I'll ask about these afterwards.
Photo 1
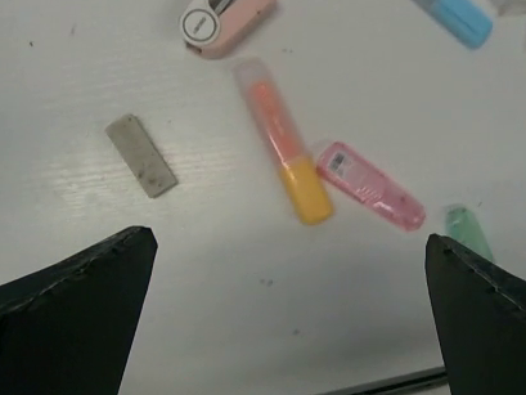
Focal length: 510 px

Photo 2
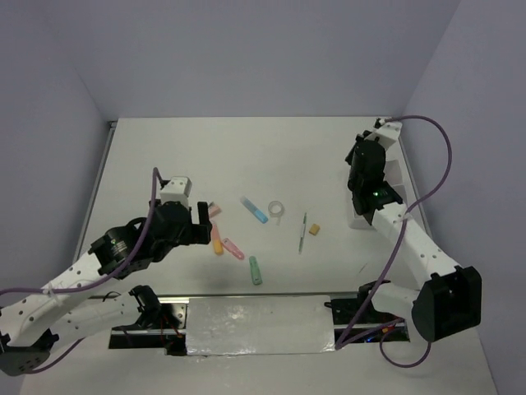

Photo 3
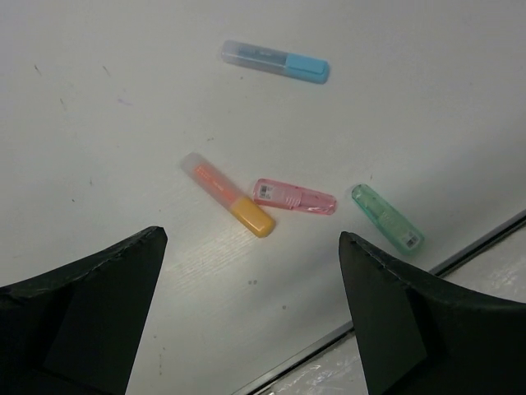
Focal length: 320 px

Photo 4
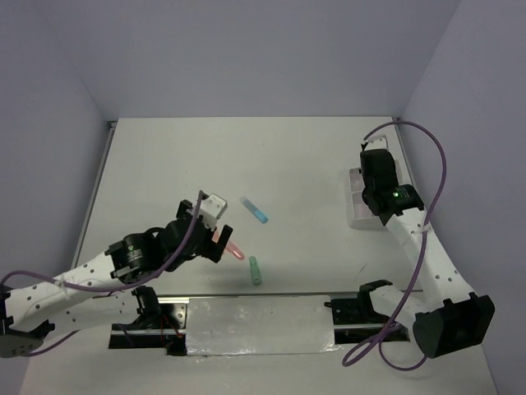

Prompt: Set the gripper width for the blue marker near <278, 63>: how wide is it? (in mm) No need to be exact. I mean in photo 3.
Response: 24 mm

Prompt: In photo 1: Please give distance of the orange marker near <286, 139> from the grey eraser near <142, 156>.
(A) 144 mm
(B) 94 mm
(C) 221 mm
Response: (B) 94 mm

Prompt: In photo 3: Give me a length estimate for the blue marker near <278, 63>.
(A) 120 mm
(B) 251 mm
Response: (A) 120 mm

